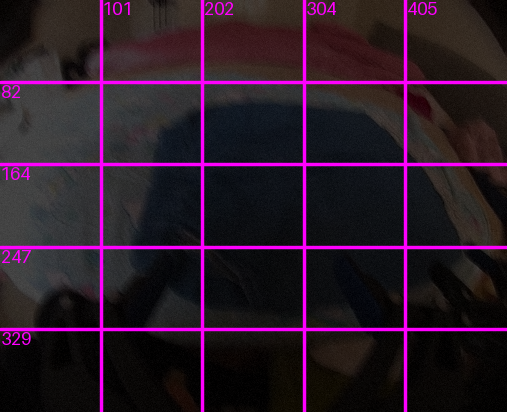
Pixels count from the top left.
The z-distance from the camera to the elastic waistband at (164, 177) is 189 mm.
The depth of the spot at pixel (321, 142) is 257 mm.
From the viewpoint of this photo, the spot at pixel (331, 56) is 671 mm away.
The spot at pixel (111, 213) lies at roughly 176 mm from the camera.
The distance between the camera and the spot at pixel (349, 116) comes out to 365 mm.
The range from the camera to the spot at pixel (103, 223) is 167 mm.
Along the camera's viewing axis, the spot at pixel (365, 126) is 348 mm out.
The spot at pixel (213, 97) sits 362 mm from the camera.
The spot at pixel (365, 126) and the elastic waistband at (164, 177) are 395 mm apart.
